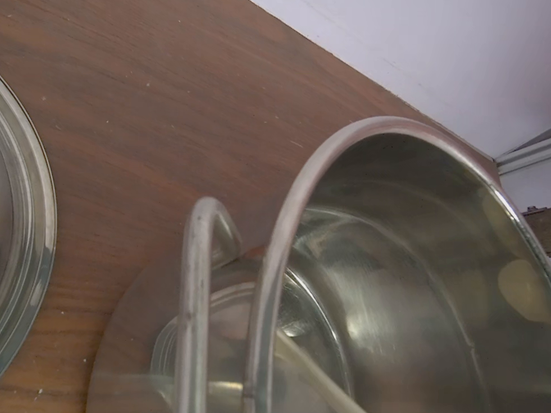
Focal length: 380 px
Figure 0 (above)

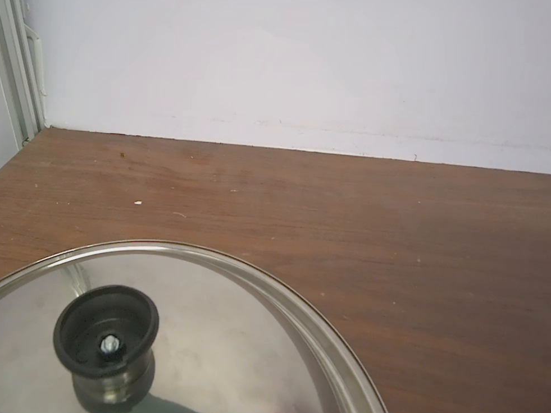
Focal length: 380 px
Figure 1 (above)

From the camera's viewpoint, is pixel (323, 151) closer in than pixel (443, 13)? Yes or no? No.
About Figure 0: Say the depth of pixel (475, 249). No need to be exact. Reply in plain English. The z-distance from the camera to pixel (475, 249) is 0.27 m.
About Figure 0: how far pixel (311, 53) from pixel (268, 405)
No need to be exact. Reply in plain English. Pixel (311, 53) and pixel (268, 405) sit about 0.50 m from each other.
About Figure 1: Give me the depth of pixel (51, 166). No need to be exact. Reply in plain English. The z-distance from the camera to pixel (51, 166) is 0.42 m.
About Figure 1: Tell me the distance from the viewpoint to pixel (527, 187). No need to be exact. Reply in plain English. The image puts pixel (527, 187) at a depth of 0.50 m.
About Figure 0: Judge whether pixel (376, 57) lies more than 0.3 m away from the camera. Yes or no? Yes.
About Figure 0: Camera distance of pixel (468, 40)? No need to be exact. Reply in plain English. The scene depth at pixel (468, 40) is 0.59 m.
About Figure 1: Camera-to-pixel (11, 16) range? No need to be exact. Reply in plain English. Pixel (11, 16) sits 0.39 m from the camera.
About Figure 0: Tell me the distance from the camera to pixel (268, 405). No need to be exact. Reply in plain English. Measured from the camera, pixel (268, 405) is 0.10 m away.
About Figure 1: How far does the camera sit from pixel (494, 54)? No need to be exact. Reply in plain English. The camera is separated from pixel (494, 54) by 0.46 m.
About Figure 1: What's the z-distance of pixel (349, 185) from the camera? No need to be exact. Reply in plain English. The distance from the camera to pixel (349, 185) is 0.45 m.
